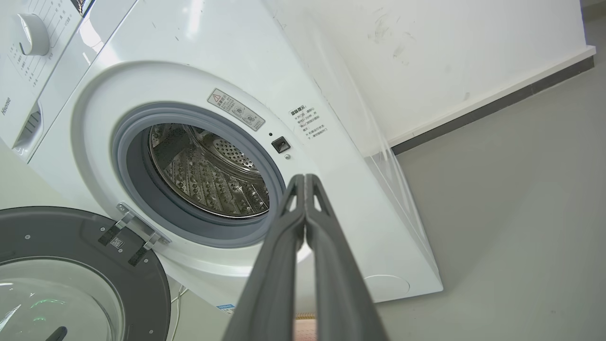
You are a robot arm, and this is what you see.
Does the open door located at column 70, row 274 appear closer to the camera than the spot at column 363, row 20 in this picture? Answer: yes
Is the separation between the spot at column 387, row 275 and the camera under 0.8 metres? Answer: yes
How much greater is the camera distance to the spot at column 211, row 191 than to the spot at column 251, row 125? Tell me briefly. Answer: About 0.434 metres.
